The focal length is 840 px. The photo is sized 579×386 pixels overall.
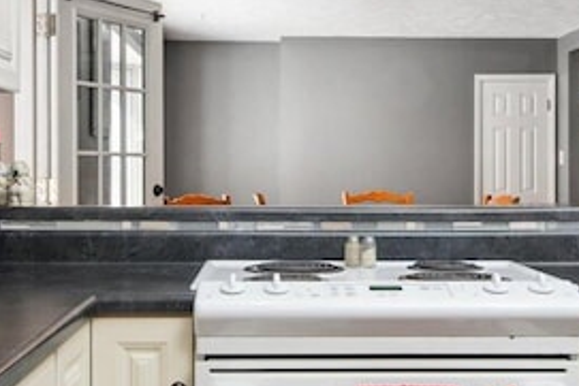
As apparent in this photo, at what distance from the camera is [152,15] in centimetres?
447

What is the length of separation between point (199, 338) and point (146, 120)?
288 cm

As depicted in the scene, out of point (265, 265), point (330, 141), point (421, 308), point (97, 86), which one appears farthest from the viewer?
point (330, 141)

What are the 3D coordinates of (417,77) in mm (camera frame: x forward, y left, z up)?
(7841, -1170, 1060)

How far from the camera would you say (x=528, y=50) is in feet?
25.9

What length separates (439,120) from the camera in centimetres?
785

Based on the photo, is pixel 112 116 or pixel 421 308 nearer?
pixel 421 308

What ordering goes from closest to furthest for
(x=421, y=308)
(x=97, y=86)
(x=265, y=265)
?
(x=421, y=308)
(x=265, y=265)
(x=97, y=86)

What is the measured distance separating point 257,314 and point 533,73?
6735 mm

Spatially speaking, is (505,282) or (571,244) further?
(571,244)

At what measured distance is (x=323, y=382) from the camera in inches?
67.2

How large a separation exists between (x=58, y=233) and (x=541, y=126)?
6.30 metres

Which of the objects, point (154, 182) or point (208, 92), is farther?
point (208, 92)

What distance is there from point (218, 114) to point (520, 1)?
303 cm

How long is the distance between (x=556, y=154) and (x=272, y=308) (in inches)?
258

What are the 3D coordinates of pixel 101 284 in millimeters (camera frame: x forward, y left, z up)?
(1894, 431, -210)

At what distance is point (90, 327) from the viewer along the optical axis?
5.58 feet

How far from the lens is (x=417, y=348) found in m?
1.72

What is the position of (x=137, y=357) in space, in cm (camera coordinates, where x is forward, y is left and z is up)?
(172, 32, -34)

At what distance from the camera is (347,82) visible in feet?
25.6

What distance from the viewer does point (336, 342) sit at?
1708 millimetres

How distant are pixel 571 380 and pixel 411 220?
757mm

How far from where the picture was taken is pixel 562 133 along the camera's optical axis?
7.70 meters
